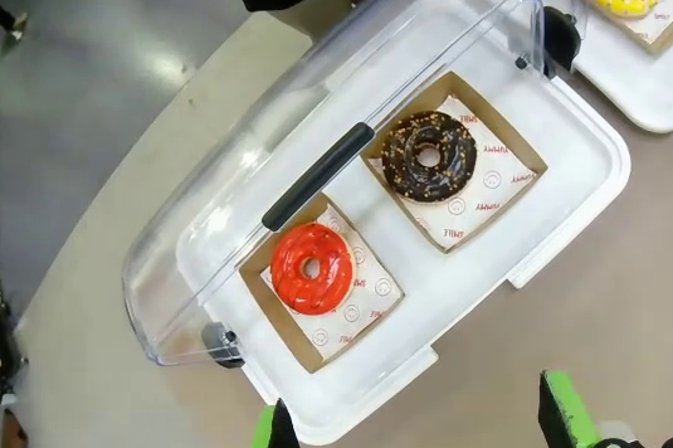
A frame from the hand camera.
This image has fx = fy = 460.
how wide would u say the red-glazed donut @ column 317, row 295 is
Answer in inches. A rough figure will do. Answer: Roughly 3 inches
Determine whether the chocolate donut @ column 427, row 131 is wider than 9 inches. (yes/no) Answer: No
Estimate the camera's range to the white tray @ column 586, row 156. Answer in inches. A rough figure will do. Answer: Roughly 16 inches
